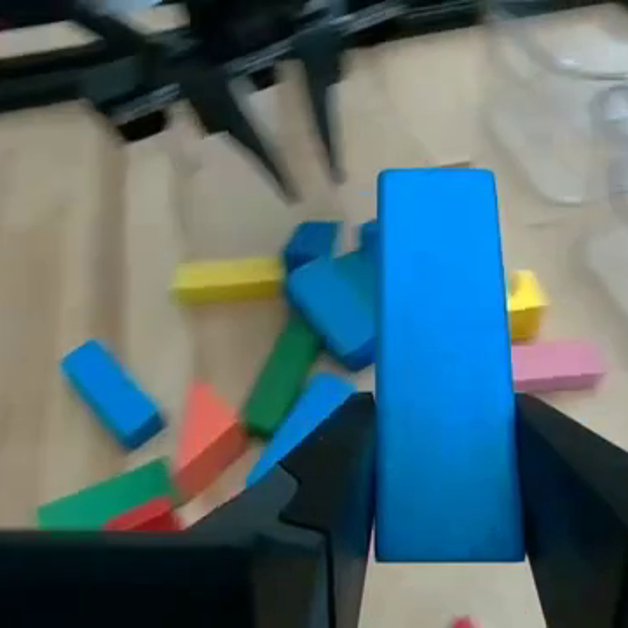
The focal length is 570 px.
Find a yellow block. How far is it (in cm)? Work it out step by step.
Location: (527, 302)
Opposite edges: (527, 271), (527, 339)
Span in the image = 339 − 271 = 68 px
Physical span ≈ 4.0 cm
Depth = focal length × physical span ÷ span in the image = 570 × 4.0 ÷ 68 = 33.5 cm
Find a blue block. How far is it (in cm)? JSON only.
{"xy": [449, 499], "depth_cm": 9.1}
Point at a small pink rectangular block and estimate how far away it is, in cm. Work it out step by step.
Location: (557, 365)
Opposite edges: (557, 341), (559, 389)
Span in the image = √((559 − 557)² + (389 − 341)²) = 48 px
Physical span ≈ 2.8 cm
Depth = focal length × physical span ÷ span in the image = 570 × 2.8 ÷ 48 = 33.2 cm
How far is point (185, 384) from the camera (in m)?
0.337
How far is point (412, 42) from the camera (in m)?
0.590
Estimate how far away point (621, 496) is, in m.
0.066
